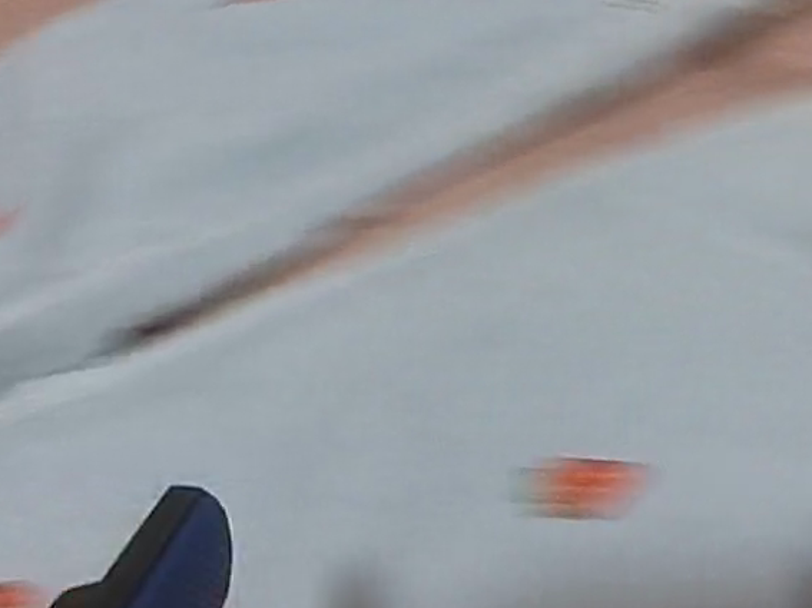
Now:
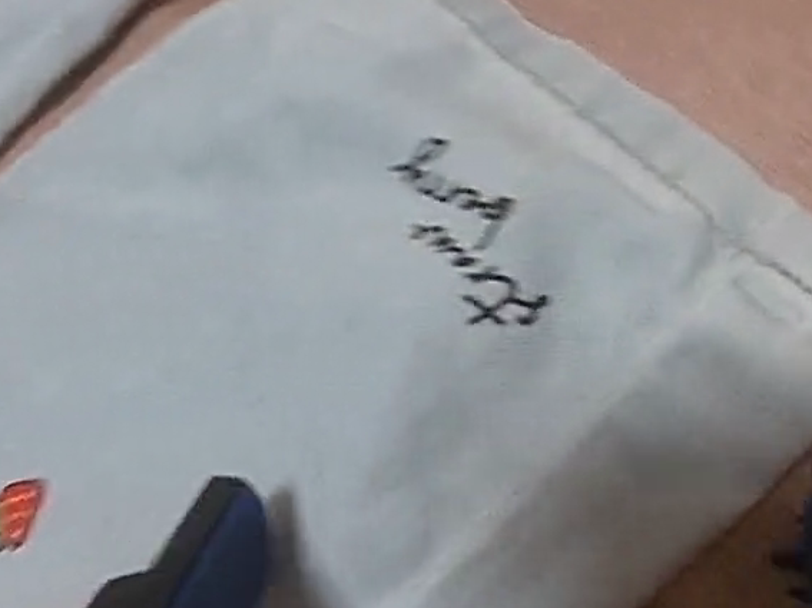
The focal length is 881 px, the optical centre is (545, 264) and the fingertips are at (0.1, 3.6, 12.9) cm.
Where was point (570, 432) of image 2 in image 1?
out of view
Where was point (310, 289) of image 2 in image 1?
out of view
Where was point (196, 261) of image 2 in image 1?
[810, 316]
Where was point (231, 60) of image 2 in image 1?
out of view
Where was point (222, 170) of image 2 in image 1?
out of view
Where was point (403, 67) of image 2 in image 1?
out of view
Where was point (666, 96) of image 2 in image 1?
out of view
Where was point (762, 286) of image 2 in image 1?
out of view
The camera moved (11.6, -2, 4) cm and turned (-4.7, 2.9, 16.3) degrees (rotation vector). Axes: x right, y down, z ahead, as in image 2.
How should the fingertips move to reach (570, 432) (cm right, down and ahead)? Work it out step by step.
Match in image 1: out of view, so can't triangulate
Depth ≈ 13.2 cm
Right of the camera = (x − centre x) × depth ÷ focal length = (570 − 545) × 13.2 ÷ 881 = 0.4 cm
Down from the camera = (y − centre y) × depth ÷ focal length = (432 − 264) × 13.2 ÷ 881 = 2.5 cm
From the fingertips = (right, down, depth) − fingertips = (0.4, 2.5, 13.2) − (0.1, 3.6, 12.9) = (0.3, -1.1, 0.3) cm
If I closed now, would that point be between the fingertips? maybe
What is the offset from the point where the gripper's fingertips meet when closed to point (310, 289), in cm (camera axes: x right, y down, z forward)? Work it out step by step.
Match in image 1: out of view, so can't triangulate
Depth ≈ 15.1 cm
Right of the camera = (x − centre x) × depth ÷ focal length = (310 − 545) × 15.1 ÷ 881 = -4.0 cm
Down from the camera = (y − centre y) × depth ÷ focal length = (289 − 264) × 15.1 ÷ 881 = 0.4 cm
From the fingertips = (right, down, depth) − fingertips = (-4.0, 0.4, 15.1) − (0.1, 3.6, 12.9) = (-4.1, -3.2, 2.2) cm
If I closed now, would that point be between the fingertips? no
